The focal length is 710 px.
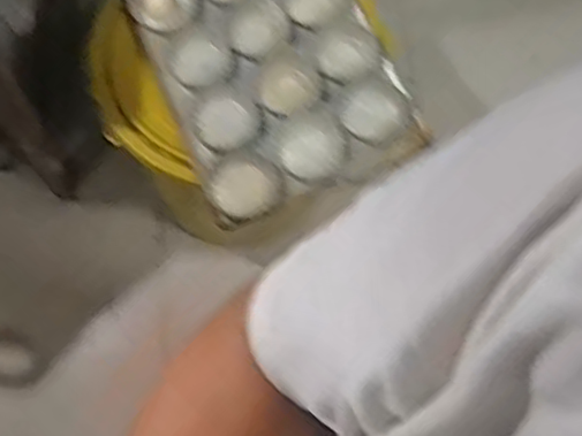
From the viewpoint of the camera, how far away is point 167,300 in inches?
56.05

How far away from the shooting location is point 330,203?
980 millimetres

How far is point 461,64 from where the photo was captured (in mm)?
1750

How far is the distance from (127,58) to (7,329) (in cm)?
69.6

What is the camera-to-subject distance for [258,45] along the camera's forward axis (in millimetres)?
1048

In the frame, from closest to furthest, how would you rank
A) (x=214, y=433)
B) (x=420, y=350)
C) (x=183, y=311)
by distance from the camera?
(x=420, y=350), (x=214, y=433), (x=183, y=311)

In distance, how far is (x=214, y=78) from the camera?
3.275 ft

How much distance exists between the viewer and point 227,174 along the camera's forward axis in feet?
3.231

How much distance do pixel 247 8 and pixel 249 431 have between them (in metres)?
0.823

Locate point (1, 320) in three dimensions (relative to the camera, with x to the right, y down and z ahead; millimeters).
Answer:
(-588, 207, 1430)

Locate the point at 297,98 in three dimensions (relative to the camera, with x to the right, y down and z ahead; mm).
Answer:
(9, -175, 1023)

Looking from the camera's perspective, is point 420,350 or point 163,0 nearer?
point 420,350

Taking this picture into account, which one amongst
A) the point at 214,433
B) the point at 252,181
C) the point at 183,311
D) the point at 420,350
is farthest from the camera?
the point at 183,311

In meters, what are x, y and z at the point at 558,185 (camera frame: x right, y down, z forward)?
(0.066, -0.008, 0.182)

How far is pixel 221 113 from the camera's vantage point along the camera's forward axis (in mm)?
1006

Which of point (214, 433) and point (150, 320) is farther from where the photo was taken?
point (150, 320)

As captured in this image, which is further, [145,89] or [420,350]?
[145,89]

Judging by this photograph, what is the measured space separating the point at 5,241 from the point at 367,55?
865 mm

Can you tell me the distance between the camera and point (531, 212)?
0.188 meters

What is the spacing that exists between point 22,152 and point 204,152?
18.11 inches

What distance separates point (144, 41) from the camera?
1035 millimetres

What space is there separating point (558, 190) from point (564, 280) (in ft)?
0.073

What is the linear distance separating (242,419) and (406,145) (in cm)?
72.0
